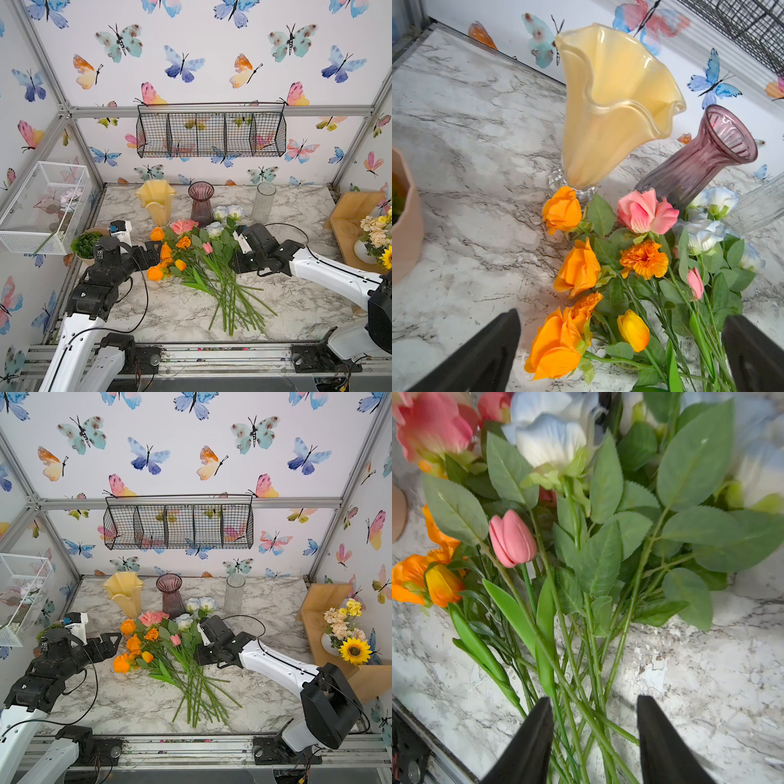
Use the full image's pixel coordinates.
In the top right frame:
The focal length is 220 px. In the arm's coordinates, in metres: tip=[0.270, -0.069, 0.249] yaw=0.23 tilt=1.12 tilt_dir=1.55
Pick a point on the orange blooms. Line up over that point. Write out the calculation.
Orange blooms: pixel (579, 268)
Going straight down, the gripper lands at: (541, 343)
Error right in the image ≈ 0.035 m
Error up in the image ≈ 0.081 m
Image right, in the arm's axes = (cos(yaw), sin(yaw)) = (cos(0.23), sin(0.23)) = (0.974, 0.228)
Image up, in the arm's axes = (-sin(yaw), cos(yaw)) = (-0.228, 0.974)
Move = error right × image right + error up × image up = 0.035 × (0.974, 0.228) + 0.081 × (-0.228, 0.974) = (0.016, 0.087) m
Target = tip + move = (0.270, -0.069) + (0.016, 0.087) = (0.286, 0.018) m
Length of the move = √(0.016² + 0.087²) = 0.088 m
Lined up already (within 0.02 m)? 0.088 ≥ 0.02, so no
